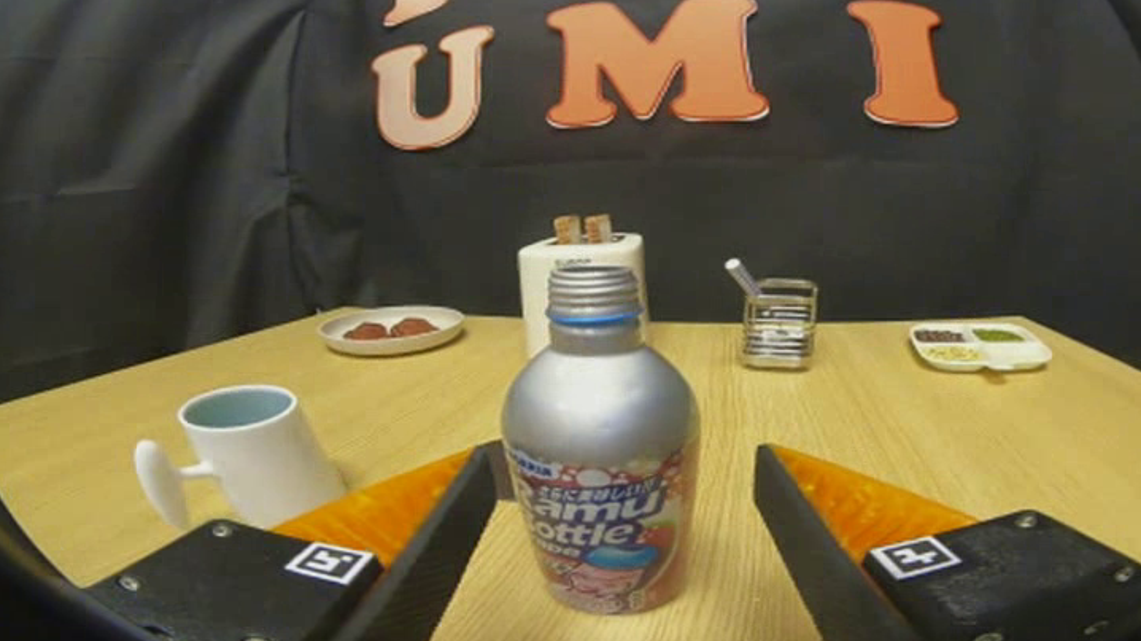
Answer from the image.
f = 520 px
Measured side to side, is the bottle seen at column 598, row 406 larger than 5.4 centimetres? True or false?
true
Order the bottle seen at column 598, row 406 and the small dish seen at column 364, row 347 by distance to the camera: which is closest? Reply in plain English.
The bottle, I think.
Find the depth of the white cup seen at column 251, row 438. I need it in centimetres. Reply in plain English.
I'd estimate 20.7 centimetres.
